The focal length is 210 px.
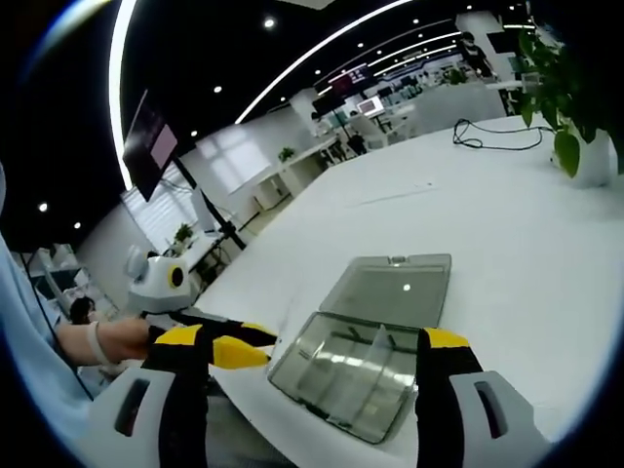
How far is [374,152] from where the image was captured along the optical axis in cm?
101.2

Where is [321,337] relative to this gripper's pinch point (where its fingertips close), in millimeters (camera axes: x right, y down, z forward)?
(8, 79, 146)

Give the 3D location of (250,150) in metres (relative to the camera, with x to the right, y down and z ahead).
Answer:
(-1.719, -2.416, 5.103)

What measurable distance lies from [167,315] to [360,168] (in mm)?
919

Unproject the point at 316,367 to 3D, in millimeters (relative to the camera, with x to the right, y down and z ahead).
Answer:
(5, 173, 240)

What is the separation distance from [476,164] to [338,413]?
1.973ft

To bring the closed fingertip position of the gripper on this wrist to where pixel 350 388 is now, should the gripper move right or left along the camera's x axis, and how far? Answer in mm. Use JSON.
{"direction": "right", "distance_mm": 39}

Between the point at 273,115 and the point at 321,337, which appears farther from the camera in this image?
the point at 273,115

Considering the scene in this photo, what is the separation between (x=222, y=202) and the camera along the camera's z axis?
4675 millimetres

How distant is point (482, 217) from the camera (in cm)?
26.6

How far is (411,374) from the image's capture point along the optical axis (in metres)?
0.166

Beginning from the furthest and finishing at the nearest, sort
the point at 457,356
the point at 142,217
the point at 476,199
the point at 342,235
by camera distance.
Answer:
the point at 142,217 → the point at 342,235 → the point at 476,199 → the point at 457,356

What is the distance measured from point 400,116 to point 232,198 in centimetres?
417.8

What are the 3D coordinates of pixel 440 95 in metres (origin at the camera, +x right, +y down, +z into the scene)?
(0.643, -0.729, 0.704)

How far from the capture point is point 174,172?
4017mm

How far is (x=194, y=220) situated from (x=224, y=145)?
6.928 feet

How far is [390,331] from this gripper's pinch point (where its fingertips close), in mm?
110

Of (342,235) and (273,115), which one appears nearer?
(342,235)

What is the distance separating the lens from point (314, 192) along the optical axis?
0.971 metres

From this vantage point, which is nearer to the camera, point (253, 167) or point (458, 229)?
point (458, 229)

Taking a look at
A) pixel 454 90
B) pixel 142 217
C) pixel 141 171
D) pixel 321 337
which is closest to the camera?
pixel 321 337

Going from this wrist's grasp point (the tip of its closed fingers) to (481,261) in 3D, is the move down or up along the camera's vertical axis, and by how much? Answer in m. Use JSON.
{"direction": "up", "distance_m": 0.030}

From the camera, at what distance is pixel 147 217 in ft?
11.961

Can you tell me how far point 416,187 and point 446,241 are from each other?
0.238m

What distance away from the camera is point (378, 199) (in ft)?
1.776

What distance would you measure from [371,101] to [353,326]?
9.310ft

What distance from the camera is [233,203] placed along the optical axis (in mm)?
4838
